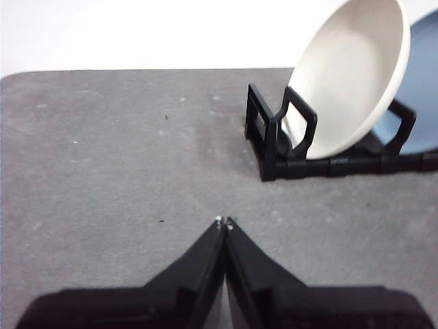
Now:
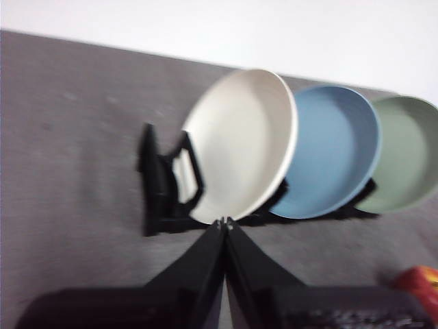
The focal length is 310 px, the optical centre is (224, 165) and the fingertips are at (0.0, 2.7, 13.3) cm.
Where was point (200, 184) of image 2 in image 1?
[310, 117]
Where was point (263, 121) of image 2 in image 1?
[370, 49]
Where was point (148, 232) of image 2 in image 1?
[265, 178]
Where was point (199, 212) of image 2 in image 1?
[315, 154]
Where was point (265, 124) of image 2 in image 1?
[373, 50]
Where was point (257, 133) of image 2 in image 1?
[366, 61]
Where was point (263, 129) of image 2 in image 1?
[372, 53]
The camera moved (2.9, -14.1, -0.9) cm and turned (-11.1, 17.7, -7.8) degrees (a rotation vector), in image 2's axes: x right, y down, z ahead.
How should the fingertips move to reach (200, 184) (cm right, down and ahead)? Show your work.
In image 1: (310, 117)
Lens distortion: small
With the camera's turn undone = (310, 117) rotated by (11.1, -17.7, 7.8) degrees = (224, 62)
Disparity in y = 62 − 184 = -122 px
Pixels from centre = 62 − 165 = -103 px
Depth = (focal length × move down − pixels from centre × move ahead) / disparity = (310 × (-14.1) − (-103) × (-0.9)) / (-122) = (-4371 − 92.7) / (-122) = -4463.7 / (-122) = 36.6 cm
Right of the camera = (x − centre x) × depth / focal length = (200 − 224) × 36.6 / 310 = -2.8 cm
Down from the camera = (y − centre y) × depth / focal length = (184 − 165) × 36.6 / 310 = 2.2 cm
From the fingertips = (right, down, depth) − fingertips = (-2.8, 2.2, 36.6) − (0.0, 2.7, 13.3) = (-2.8, -0.5, 23.3) cm
Between the fingers? no
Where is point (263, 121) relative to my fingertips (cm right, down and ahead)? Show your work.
In image 1: (370, 49)
Lens distortion: small
With the camera's turn undone = (370, 49) rotated by (11.1, -17.7, 7.8) degrees = (290, 5)
Disparity in y = 5 − 121 = -116 px
Pixels from centre = 5 − 165 = -160 px
Depth = (focal length × move down − pixels from centre × move ahead) / disparity = (310 × (-14.1) − (-160) × (-0.9)) / (-116) = (-4371 − 144) / (-116) = -4515 / (-116) = 38.9 cm
Right of the camera ≈ 5.0 cm
Down from the camera ≈ -5.4 cm
From the fingertips = (right, down, depth) − fingertips = (5.0, -5.4, 38.9) − (0.0, 2.7, 13.3) = (5.0, -8.1, 25.6) cm
Between the fingers? no
